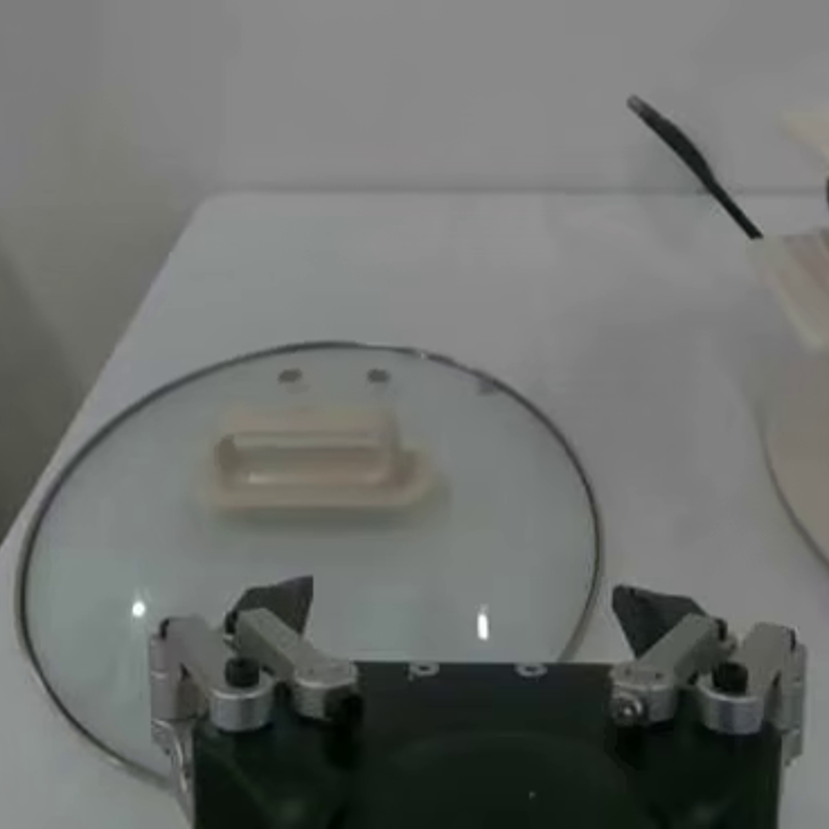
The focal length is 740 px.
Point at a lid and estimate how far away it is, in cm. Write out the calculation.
Position in the image: (348, 465)
Edges: (18, 619), (574, 457)
Size in the image = √((574 − 18)² + (619 − 457)²) = 579 px
Physical size ≈ 27.9 cm
Distance = focal length × physical size / size in the image = 740 × 27.9 / 579 = 35.7 cm
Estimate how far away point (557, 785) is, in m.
0.127
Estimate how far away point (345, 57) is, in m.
0.573
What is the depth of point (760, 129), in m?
0.609
